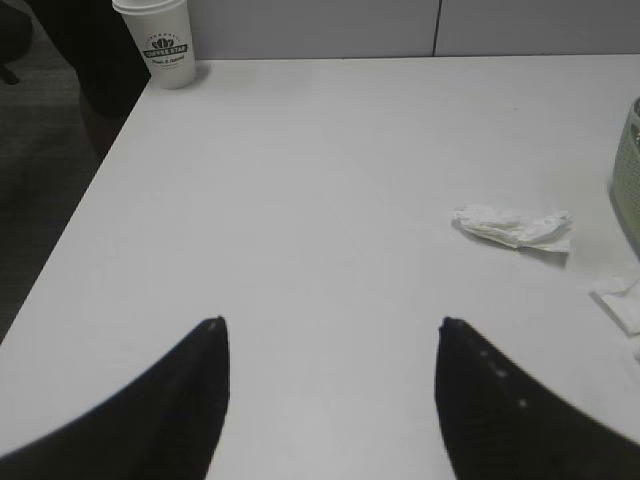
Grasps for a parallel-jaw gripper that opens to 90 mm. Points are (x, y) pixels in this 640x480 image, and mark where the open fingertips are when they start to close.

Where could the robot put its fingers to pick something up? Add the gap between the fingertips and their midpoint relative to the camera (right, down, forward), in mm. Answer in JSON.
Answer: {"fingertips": [[501, 252], [516, 207]], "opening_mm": 65, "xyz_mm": [175, 3, 463]}

